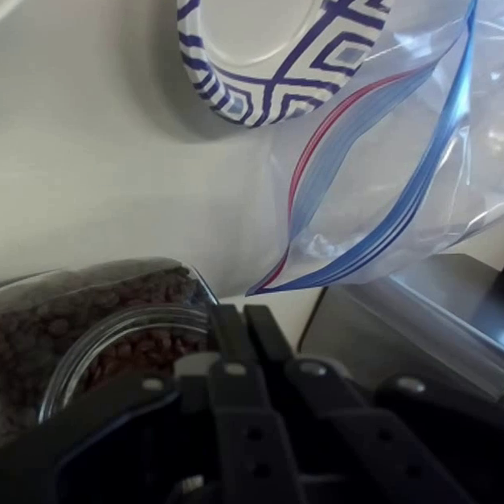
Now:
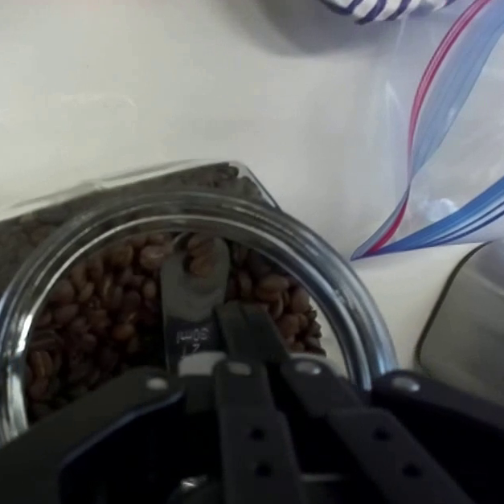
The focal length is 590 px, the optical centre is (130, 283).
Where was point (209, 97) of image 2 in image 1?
[130, 180]
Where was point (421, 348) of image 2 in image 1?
[302, 346]
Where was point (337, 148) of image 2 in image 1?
[233, 206]
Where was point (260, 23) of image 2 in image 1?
[171, 121]
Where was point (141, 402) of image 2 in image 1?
on the gripper
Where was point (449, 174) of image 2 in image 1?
[320, 217]
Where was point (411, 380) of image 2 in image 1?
on the gripper
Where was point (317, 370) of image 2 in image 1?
on the gripper
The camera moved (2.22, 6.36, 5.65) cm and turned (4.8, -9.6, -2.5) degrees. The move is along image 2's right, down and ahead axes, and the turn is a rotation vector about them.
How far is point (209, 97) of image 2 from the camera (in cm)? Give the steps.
Same point in image 1: (130, 180)
Lens distortion: small
Corrected for the turn = (130, 180) rotated by (-4.8, 9.6, 2.5) degrees = (233, 232)
Parallax in y = 232 - 97 = 135 px
Pixels from centre = 232 - 283 = -51 px
Depth = (focal length * move down - pixels from centre * move ahead) / parallax = (590 * 6.36 - (-51) * 5.65) / 135 = (3752.4 - (-288.15)) / 135 = 4040.55 / 135 = 29.9 cm
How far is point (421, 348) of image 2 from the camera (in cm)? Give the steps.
Same point in image 1: (302, 346)
Lens distortion: small
Corrected for the turn = (302, 346) rotated by (-4.8, 9.6, 2.5) degrees = (415, 413)
Parallax in y = 413 - 348 = 65 px
Pixels from centre = 413 - 283 = 130 px
Depth = (focal length * move down - pixels from centre * move ahead) / parallax = (590 * 6.36 - 130 * 5.65) / 65 = (3752.4 - 734.5) / 65 = 3017.9 / 65 = 46.4 cm
